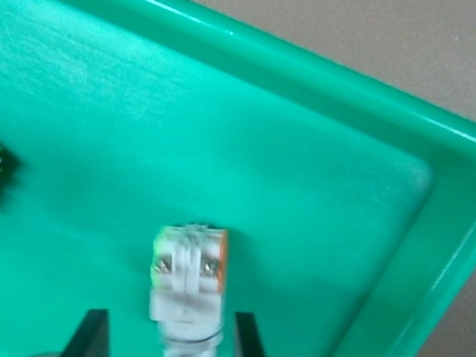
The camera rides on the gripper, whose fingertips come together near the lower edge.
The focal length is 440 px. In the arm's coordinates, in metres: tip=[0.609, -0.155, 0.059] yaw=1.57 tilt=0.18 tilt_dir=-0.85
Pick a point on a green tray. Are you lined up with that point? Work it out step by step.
Green tray: pixel (307, 170)
Going straight down, the gripper lands at: (183, 312)
Gap right in the image: about 0.055 m
Gap up in the image: about 0.059 m
Image right, in the arm's axes = (cos(yaw), sin(yaw)) = (cos(1.57), sin(1.57)) = (0.001, 1.000)
Image up, in the arm's axes = (-sin(yaw), cos(yaw)) = (-1.000, 0.001)
Move = gap right * image right + gap up * image up = 0.055 * (0.001, 1.000) + 0.059 * (-1.000, 0.001) = (-0.059, 0.055) m
Goal = tip + move = (0.609, -0.155) + (-0.059, 0.055) = (0.550, -0.100) m
Distance to move = sqrt((-0.059)^2 + 0.055^2) = 0.081 m
Lined up (within 0.02 m)? 0.081 >= 0.02, so no
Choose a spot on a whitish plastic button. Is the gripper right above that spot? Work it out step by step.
Whitish plastic button: pixel (188, 292)
Going straight down, the gripper lands at: (183, 312)
Gap right in the image: about 0.003 m
Gap up in the image: about 0.009 m
Image right, in the arm's axes = (cos(yaw), sin(yaw)) = (cos(1.57), sin(1.57)) = (0.001, 1.000)
Image up, in the arm's axes = (-sin(yaw), cos(yaw)) = (-1.000, 0.001)
Move = gap right * image right + gap up * image up = 0.003 * (0.001, 1.000) + 0.009 * (-1.000, 0.001) = (-0.009, 0.003) m
Goal = tip + move = (0.609, -0.155) + (-0.009, 0.003) = (0.600, -0.152) m
Distance to move = sqrt((-0.009)^2 + 0.003^2) = 0.009 m
Lined up (within 0.02 m)? 0.009 < 0.02, so yes
